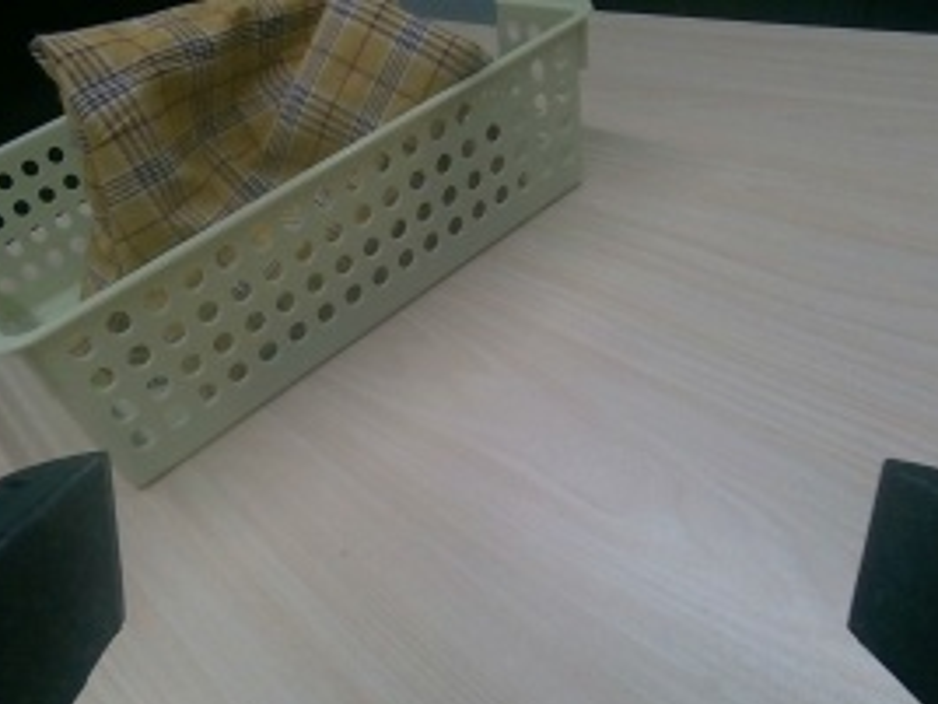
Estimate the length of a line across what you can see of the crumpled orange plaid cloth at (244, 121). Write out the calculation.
Actual span ≈ 15.6 cm
Edges: (85, 158), (478, 69)
Span in pixels = √((478 − 85)² + (158 − 69)²) = 403 px
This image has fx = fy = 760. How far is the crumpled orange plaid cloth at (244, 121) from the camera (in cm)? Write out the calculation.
Depth = focal length × actual span / span in pixels = 760 × 15.6 / 403 = 29.4 cm
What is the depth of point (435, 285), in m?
0.359
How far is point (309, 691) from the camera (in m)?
0.224
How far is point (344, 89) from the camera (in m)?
0.307
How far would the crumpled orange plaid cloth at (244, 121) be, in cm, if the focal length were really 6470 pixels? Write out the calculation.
Depth = focal length × actual span / span in pixels = 6470 × 15.6 / 403 = 250.5 cm
